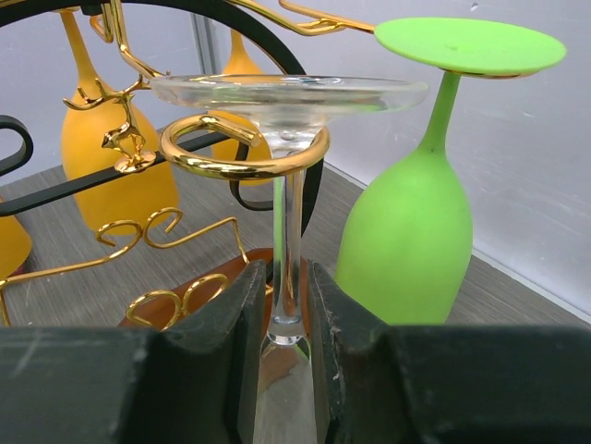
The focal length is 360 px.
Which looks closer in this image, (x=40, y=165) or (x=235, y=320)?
(x=235, y=320)

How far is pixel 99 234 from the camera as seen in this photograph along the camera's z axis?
0.245 meters

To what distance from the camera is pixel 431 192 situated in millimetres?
186

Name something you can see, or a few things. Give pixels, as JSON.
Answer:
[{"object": "clear wine glass", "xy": [288, 231]}, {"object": "wine glass rack", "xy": [199, 166]}]

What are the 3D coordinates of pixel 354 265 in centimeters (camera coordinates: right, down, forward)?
(3.9, 2.4, 22.2)

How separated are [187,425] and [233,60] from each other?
0.309 m

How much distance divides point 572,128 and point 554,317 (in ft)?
0.589

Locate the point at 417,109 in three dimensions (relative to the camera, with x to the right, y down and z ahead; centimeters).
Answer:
(14.8, -13.5, 41.9)

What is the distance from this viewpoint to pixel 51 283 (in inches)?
15.68

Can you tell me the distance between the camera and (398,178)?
7.69 inches

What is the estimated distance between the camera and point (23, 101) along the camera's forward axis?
556mm

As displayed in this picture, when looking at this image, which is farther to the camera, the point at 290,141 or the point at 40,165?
the point at 40,165

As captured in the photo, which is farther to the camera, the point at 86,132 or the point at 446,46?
the point at 86,132

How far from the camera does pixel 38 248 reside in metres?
0.440

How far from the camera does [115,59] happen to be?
61.0 cm

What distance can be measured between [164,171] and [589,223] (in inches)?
15.14

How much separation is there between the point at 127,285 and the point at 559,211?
448mm

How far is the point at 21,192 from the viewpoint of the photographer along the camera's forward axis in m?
0.527
